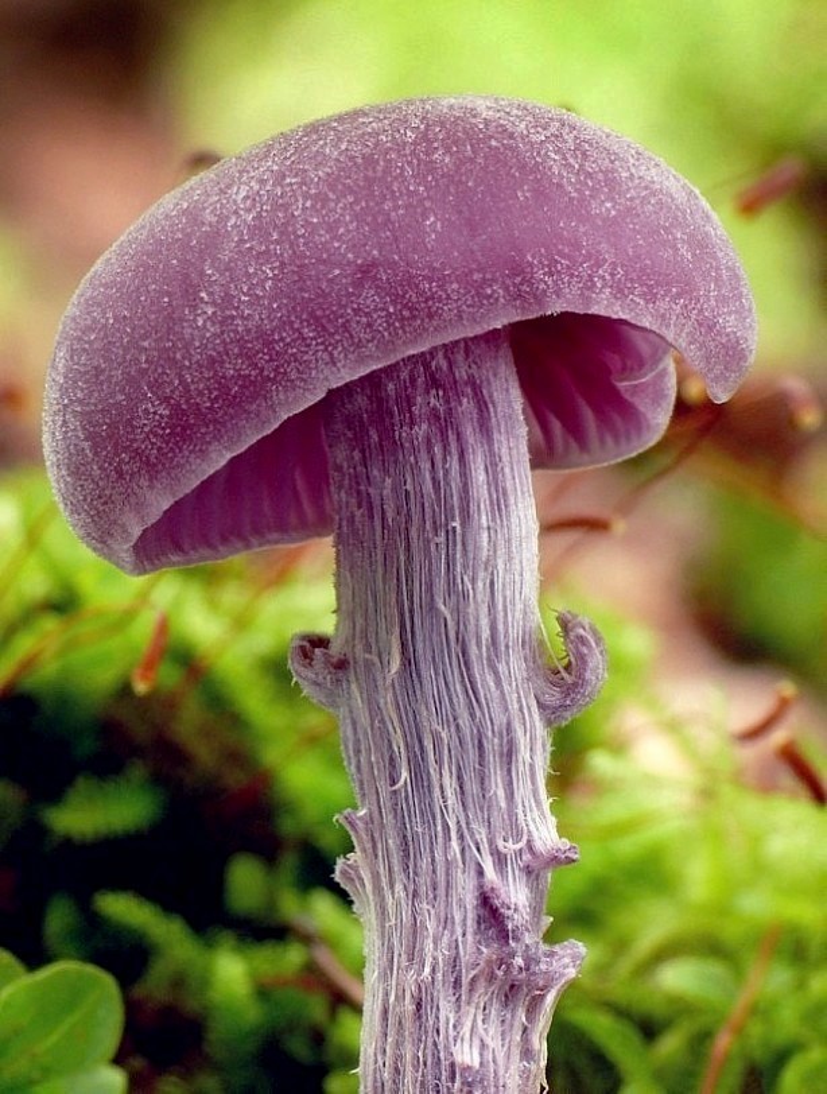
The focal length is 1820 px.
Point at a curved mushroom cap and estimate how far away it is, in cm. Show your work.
Position in the image: (373, 297)
Edge pixels: (45, 421), (707, 210)
Size in the image = sqrt((707 - 45)^2 + (421 - 210)^2) = 695 px
True size: about 2.2 cm
Distance = focal length * true size / size in the image = 1820 * 2.2 / 695 = 5.8 cm
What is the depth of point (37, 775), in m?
0.08
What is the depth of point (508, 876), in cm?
6.0
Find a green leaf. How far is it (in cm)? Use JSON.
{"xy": [105, 807], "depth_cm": 7.9}
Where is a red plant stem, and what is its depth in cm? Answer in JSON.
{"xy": [151, 656], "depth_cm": 7.3}
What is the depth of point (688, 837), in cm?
9.0
